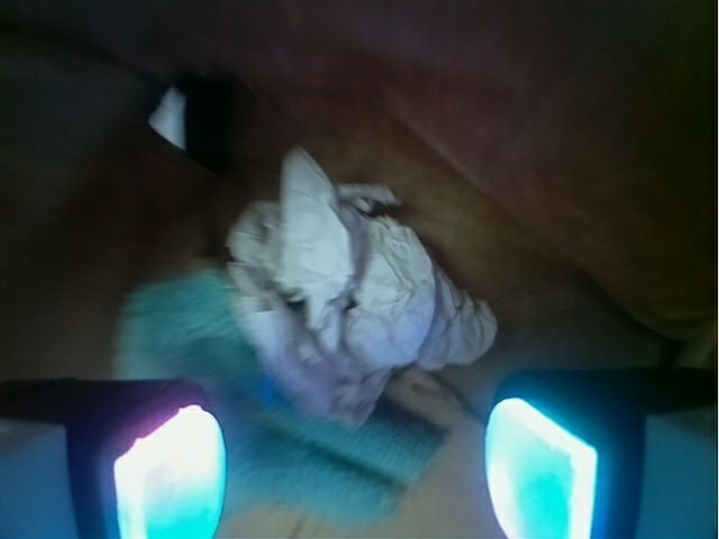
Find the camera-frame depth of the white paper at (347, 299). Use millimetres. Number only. 79
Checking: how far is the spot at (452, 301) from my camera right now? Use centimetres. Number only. 8.1
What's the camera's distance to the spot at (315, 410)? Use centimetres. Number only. 8.9
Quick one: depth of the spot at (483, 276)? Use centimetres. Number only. 10.9
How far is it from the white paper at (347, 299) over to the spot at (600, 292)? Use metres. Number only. 0.080
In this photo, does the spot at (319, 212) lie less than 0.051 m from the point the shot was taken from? No
